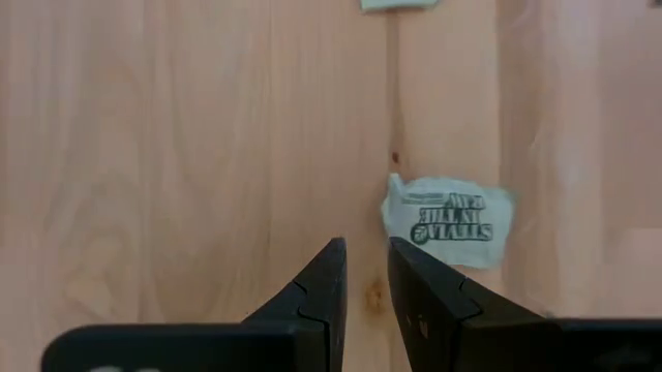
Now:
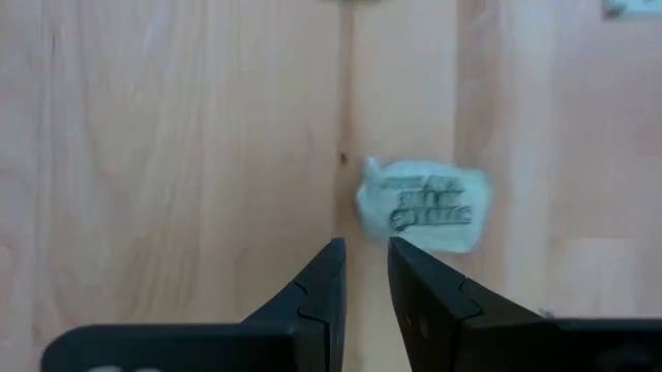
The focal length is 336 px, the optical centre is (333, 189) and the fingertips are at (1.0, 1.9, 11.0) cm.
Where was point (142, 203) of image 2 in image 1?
[221, 203]
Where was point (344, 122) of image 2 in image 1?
[395, 126]
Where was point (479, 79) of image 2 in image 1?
[521, 78]
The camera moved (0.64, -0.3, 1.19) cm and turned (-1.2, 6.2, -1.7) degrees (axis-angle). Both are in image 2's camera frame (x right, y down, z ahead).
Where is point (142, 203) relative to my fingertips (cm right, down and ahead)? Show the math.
In image 1: (221, 203)
Lens distortion: small
With the camera's turn undone = (221, 203) rotated by (1.2, -6.2, 1.7) degrees = (179, 192)
Shift in x = 179 - 142 = 37 px
Pixels from centre = 179 - 333 = -154 px
Depth = (focal length * move right - pixels from centre * move ahead) / shift = (336 * 0.64 - (-154) * 1.19) / 37 = (215.04 - (-183.26)) / 37 = 398.3 / 37 = 10.8 cm
Right of the camera = (x - centre x) * depth / focal length = (142 - 333) * 10.8 / 336 = -6.1 cm
Down from the camera = (y - centre y) * depth / focal length = (203 - 189) * 10.8 / 336 = 0.5 cm
From the fingertips = (right, down, depth) - fingertips = (-6.1, 0.5, 10.8) - (1.0, 1.9, 11.0) = (-7.1, -1.4, -0.2) cm
If I closed now, would that point be between the fingertips? no
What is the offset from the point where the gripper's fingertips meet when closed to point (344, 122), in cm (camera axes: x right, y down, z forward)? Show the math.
In image 1: (395, 126)
Lens distortion: small
With the camera's turn undone = (395, 126) rotated by (1.2, -6.2, 1.7) degrees = (360, 121)
Shift in x = 360 - 344 = 16 px
Pixels from centre = 360 - 333 = 27 px
Depth = (focal length * move right - pixels from centre * move ahead) / shift = (336 * 0.64 - 27 * 1.19) / 16 = (215.04 - 32.13) / 16 = 182.91 / 16 = 11.4 cm
Right of the camera = (x - centre x) * depth / focal length = (344 - 333) * 11.4 / 336 = 0.4 cm
Down from the camera = (y - centre y) * depth / focal length = (122 - 189) * 11.4 / 336 = -2.3 cm
From the fingertips = (right, down, depth) - fingertips = (0.4, -2.3, 11.4) - (1.0, 1.9, 11.0) = (-0.6, -4.2, 0.4) cm
If I closed now, would that point be between the fingertips? no
